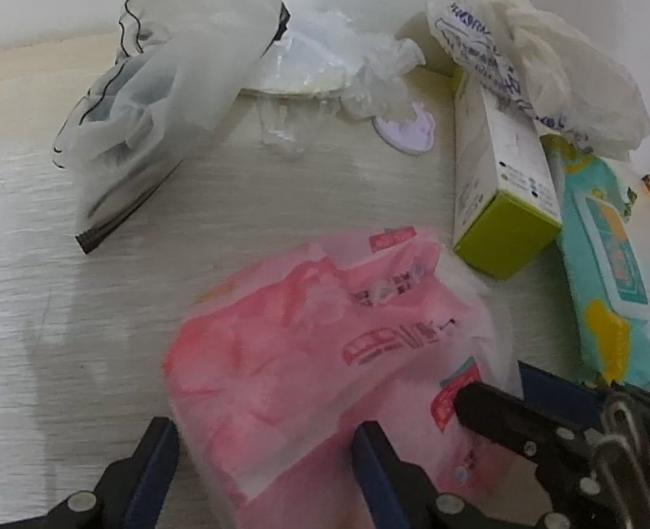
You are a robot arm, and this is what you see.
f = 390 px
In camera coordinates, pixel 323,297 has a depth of 11.2 cm.
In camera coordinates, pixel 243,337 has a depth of 10.1 cm.
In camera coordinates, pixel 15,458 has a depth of 8.2 cm.
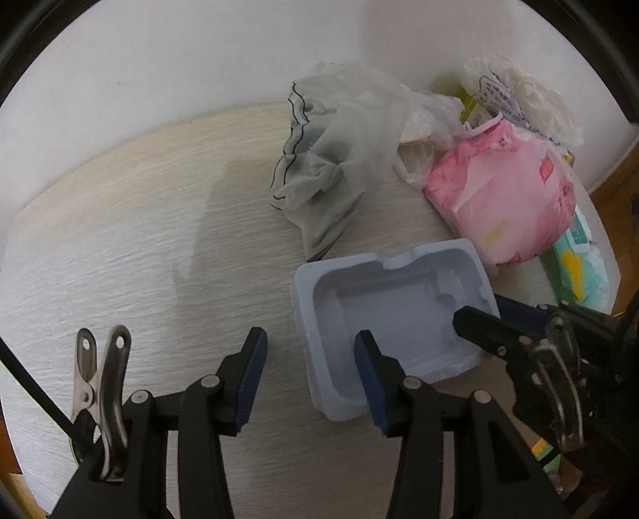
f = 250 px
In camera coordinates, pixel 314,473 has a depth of 10.4 cm.
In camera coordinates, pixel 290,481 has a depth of 10.1 cm.
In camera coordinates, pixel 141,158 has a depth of 18.0 cm.
